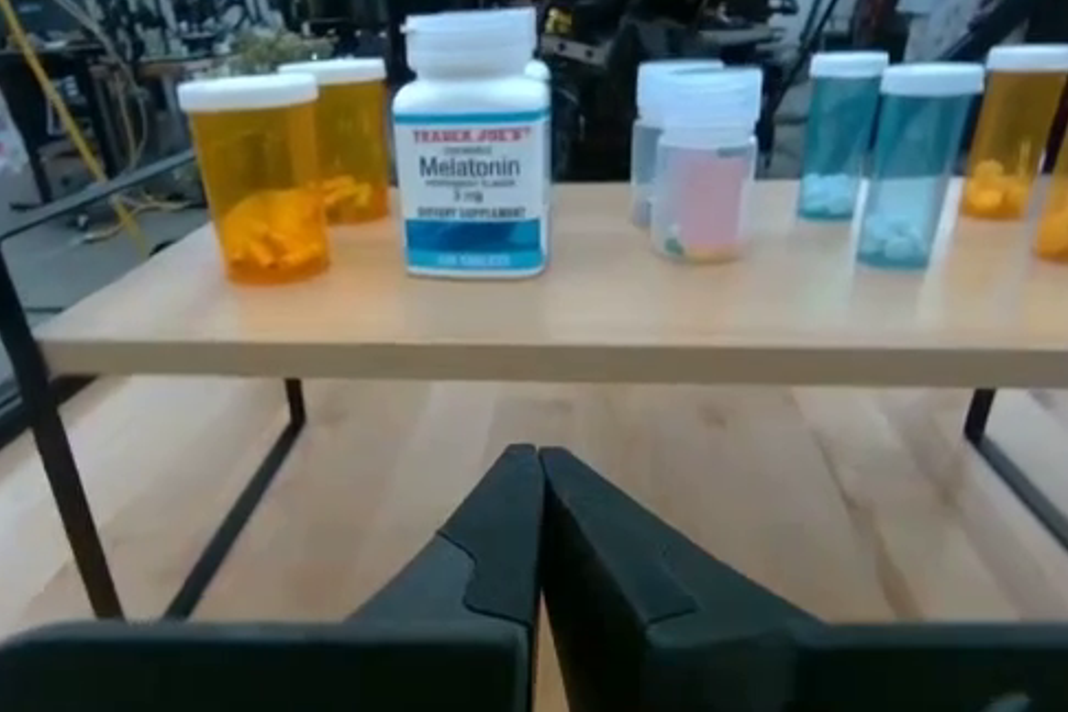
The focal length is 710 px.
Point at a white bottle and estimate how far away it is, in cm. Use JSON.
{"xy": [473, 106], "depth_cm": 22.0}
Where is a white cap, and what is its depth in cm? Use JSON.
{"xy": [238, 93], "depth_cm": 22.3}
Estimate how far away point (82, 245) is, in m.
3.819
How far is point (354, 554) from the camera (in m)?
0.332
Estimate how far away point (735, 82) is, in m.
0.228
